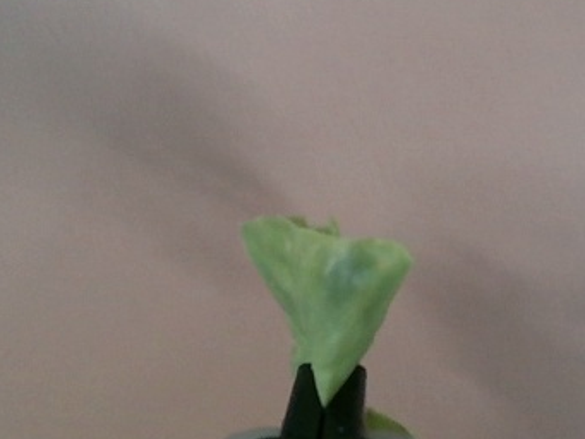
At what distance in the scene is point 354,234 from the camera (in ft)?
1.072

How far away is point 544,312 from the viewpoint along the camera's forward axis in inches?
12.50

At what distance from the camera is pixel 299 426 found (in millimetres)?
136

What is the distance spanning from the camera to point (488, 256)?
0.316m

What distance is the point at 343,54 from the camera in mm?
306

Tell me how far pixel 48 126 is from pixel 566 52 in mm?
253

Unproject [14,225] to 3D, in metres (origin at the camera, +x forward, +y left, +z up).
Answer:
(0.362, 0.142, -0.002)

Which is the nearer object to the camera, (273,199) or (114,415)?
(273,199)

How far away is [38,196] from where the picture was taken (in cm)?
35.5

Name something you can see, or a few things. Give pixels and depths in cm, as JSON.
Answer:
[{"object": "crumpled green lettuce leaf", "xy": [328, 290], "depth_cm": 14.9}]

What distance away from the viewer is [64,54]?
33.3cm

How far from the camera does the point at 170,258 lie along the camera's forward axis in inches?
13.74

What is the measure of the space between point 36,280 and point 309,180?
6.12 inches

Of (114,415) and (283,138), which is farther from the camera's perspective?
(114,415)

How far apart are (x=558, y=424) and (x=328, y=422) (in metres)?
0.241

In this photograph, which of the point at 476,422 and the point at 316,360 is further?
the point at 476,422

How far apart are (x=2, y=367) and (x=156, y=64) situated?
0.619ft

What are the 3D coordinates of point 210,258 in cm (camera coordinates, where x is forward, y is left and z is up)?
(34.5, 4.1, -1.9)
